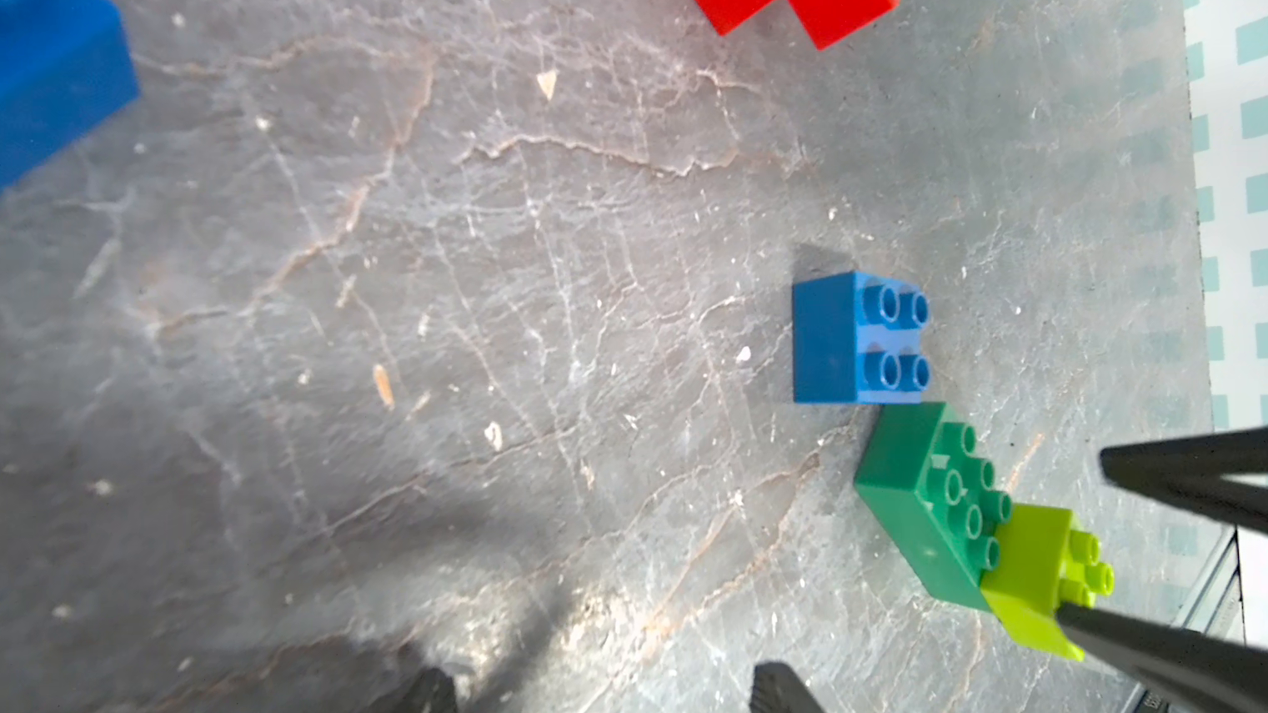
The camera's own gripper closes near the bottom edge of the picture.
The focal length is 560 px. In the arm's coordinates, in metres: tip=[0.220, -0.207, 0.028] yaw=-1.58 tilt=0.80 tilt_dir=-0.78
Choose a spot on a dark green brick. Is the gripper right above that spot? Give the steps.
Dark green brick: pixel (919, 506)
Where the gripper would land: (545, 667)
Gap right in the image ~ 0.115 m
Gap up in the image ~ 0.022 m
Image right, in the arm's axes = (cos(yaw), sin(yaw)) = (cos(-1.58), sin(-1.58)) = (-0.009, -1.000)
Image up, in the arm's axes = (-sin(yaw), cos(yaw)) = (1.000, -0.009)
Move = gap right * image right + gap up * image up = 0.115 * (-0.009, -1.000) + 0.022 * (1.000, -0.009) = (0.021, -0.115) m
Goal = tip + move = (0.220, -0.207) + (0.021, -0.115) = (0.241, -0.322) m
Distance to move = sqrt(0.021**2 + (-0.115)**2) = 0.117 m
Lined up (within 0.02 m)? 0.117 >= 0.02, so no
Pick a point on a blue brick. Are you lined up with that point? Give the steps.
Blue brick: pixel (858, 338)
Where the gripper would land: (545, 667)
Gap right in the image ~ 0.080 m
Gap up in the image ~ 0.065 m
Image right, in the arm's axes = (cos(yaw), sin(yaw)) = (cos(-1.58), sin(-1.58)) = (-0.009, -1.000)
Image up, in the arm's axes = (-sin(yaw), cos(yaw)) = (1.000, -0.009)
Move = gap right * image right + gap up * image up = 0.080 * (-0.009, -1.000) + 0.065 * (1.000, -0.009) = (0.064, -0.081) m
Goal = tip + move = (0.220, -0.207) + (0.064, -0.081) = (0.284, -0.288) m
Distance to move = sqrt(0.064**2 + (-0.081)**2) = 0.103 m
Lined up (within 0.02 m)? 0.103 >= 0.02, so no
